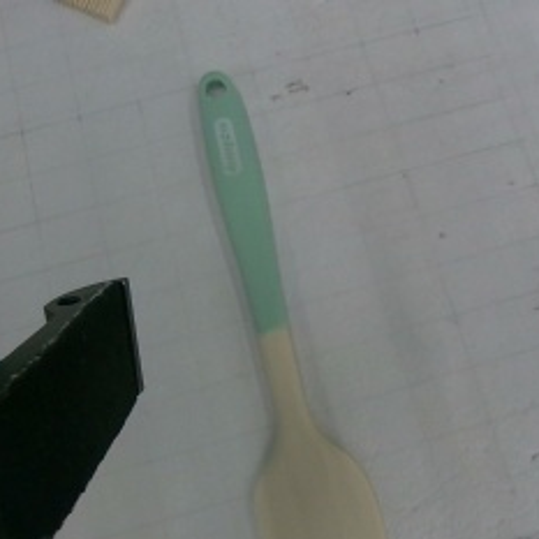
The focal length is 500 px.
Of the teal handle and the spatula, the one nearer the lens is the spatula.
